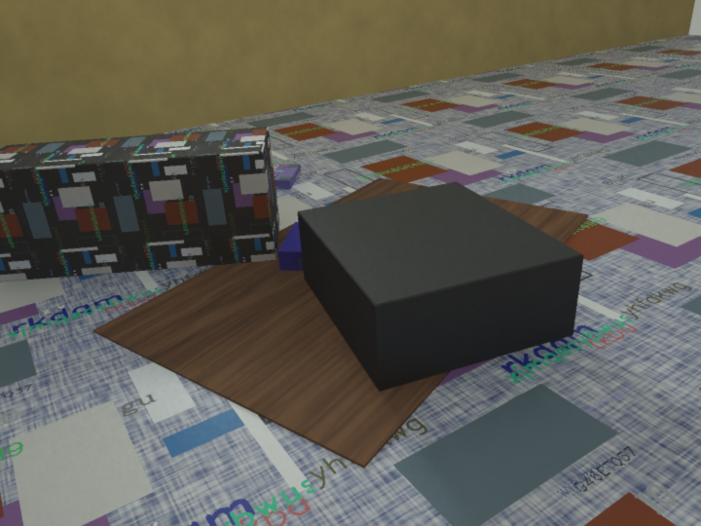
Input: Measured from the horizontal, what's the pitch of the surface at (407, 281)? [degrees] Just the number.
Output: 0
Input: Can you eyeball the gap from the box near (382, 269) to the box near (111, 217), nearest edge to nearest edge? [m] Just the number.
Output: 0.04
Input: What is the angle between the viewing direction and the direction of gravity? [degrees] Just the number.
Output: 63
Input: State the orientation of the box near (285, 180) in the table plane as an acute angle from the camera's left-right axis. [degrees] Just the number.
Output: 82
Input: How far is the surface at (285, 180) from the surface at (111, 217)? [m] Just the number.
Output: 0.22
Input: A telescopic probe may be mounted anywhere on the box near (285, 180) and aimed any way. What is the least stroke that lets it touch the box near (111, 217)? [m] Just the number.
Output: 0.10
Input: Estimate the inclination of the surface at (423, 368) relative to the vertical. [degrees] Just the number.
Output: 0
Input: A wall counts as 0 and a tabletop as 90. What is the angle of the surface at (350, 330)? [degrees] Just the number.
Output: 0
